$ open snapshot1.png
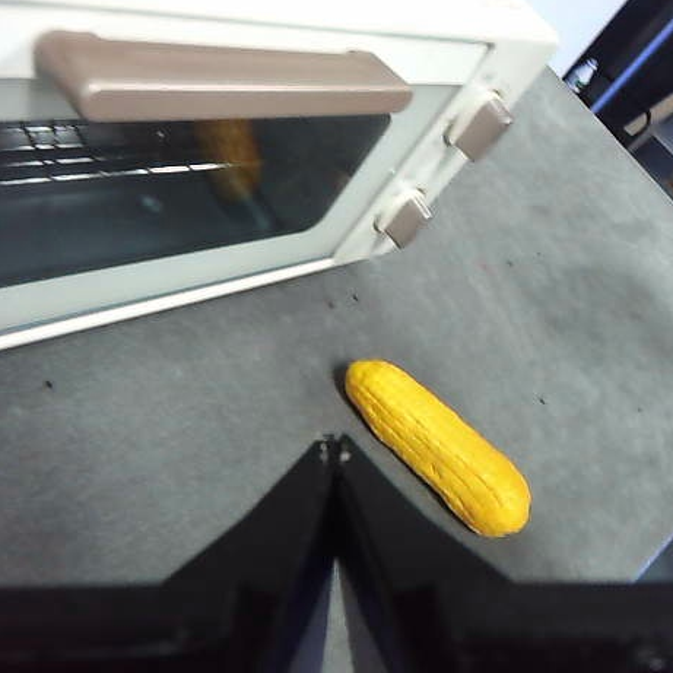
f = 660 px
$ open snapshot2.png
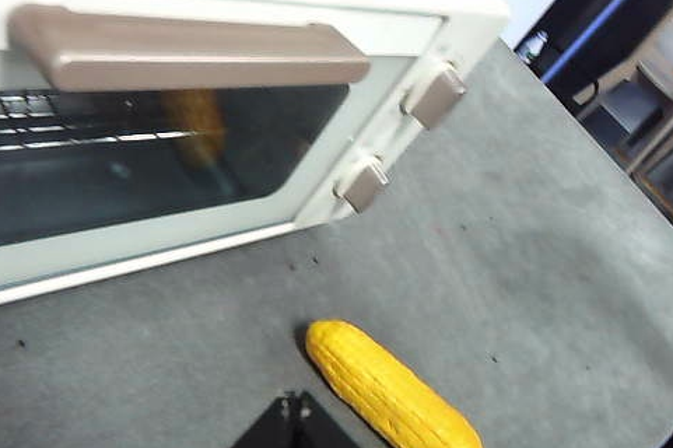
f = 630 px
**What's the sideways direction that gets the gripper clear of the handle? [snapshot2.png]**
Right.

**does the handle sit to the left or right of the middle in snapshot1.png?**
Left.

